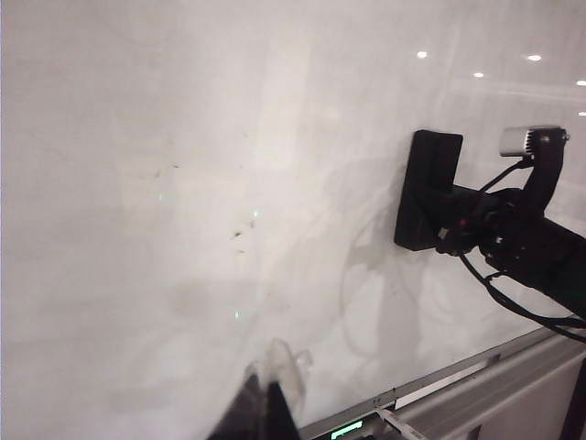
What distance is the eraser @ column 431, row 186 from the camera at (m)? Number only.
0.401
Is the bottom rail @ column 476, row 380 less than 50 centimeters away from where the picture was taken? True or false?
False.
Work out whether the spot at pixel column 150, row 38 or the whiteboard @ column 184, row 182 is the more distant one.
whiteboard @ column 184, row 182
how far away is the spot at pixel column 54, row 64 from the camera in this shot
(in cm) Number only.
21.9
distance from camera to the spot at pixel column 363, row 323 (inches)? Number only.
17.8
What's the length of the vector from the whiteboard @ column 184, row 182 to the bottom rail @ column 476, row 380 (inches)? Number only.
21.6
